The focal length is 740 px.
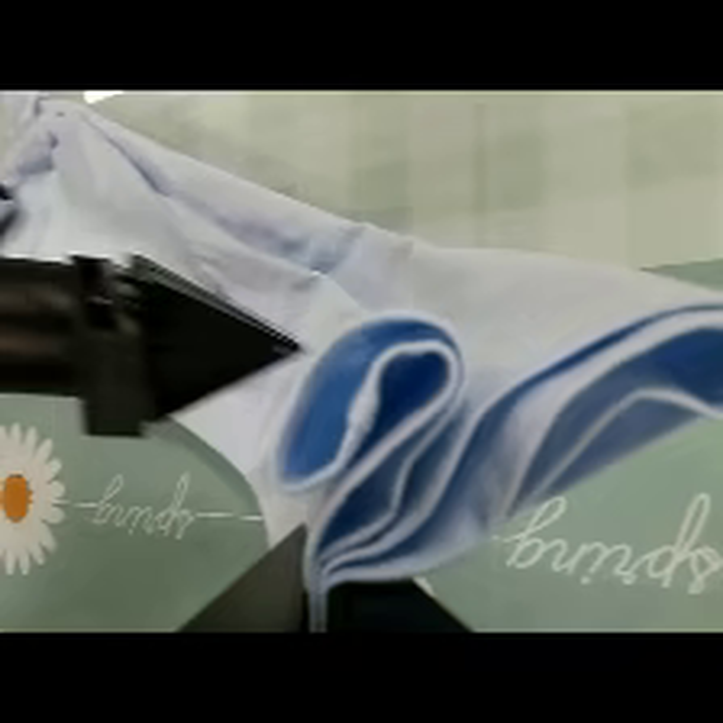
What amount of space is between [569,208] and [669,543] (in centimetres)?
17.2

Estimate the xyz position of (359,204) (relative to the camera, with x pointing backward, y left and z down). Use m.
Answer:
(-0.447, -0.028, -0.119)

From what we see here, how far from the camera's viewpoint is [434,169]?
420 millimetres

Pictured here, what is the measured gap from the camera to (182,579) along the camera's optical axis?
1.639ft

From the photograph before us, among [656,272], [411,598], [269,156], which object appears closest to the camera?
[411,598]

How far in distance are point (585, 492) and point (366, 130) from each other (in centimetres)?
24.5

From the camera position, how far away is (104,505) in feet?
1.790

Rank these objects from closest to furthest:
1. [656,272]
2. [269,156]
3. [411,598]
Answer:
[411,598], [656,272], [269,156]

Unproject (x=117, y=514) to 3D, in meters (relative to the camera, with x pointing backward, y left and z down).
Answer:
(-0.537, 0.142, 0.082)

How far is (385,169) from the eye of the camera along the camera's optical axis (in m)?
0.438

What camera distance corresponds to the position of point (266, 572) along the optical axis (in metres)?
0.159

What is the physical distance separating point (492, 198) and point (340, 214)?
97 millimetres

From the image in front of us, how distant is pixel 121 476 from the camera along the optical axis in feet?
1.768

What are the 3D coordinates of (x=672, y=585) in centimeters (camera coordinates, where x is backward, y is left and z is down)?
(-34.1, -16.5, 8.5)

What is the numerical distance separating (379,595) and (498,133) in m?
0.324

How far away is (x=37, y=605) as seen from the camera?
57.7 centimetres

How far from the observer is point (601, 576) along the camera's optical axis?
1.174 ft

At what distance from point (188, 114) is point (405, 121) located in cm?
17.9

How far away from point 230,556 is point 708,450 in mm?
284

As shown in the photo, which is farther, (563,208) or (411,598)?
(563,208)

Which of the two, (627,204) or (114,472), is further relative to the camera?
(114,472)

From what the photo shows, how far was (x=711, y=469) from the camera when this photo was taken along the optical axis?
33.6 cm

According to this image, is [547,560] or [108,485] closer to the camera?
[547,560]
